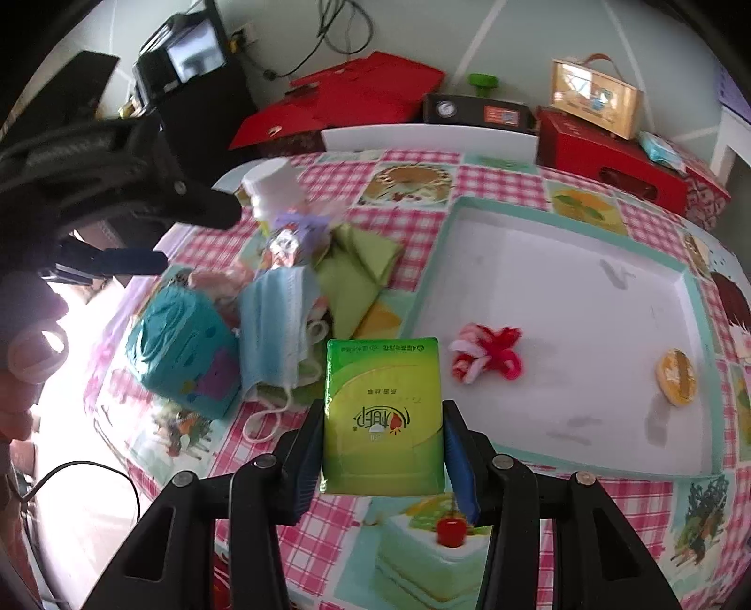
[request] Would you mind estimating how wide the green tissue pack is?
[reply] 43 mm
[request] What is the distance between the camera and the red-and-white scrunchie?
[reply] 177 mm
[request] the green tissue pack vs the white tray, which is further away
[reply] the white tray
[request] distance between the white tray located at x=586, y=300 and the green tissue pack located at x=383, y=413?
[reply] 217 mm
